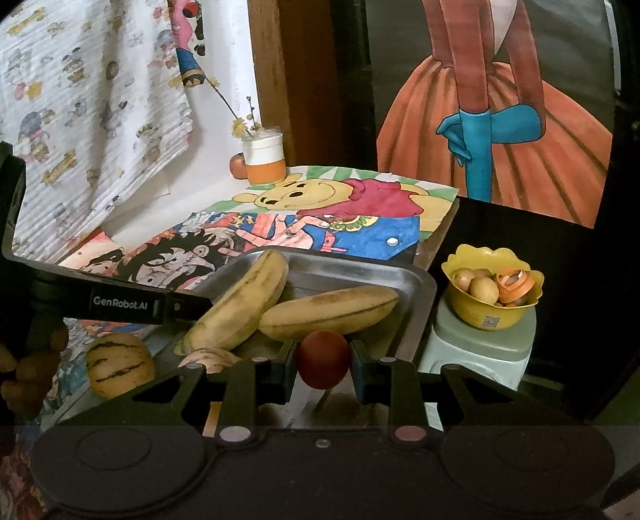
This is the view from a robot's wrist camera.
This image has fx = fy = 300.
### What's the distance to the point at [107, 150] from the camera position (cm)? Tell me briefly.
Somewhere near 37.5 centimeters.

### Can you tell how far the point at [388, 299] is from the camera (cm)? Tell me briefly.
Approximately 20.3 centimeters.

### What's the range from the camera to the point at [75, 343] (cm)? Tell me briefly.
The depth is 21.6 centimeters.

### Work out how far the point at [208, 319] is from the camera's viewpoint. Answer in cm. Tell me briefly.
Roughly 19.8 centimeters from the viewpoint.

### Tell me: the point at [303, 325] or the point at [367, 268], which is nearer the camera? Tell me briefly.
The point at [303, 325] is closer to the camera.

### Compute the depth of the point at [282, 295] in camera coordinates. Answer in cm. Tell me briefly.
25.9 centimeters.

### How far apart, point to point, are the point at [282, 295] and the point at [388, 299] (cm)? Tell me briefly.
Looks like 9.8 centimeters.

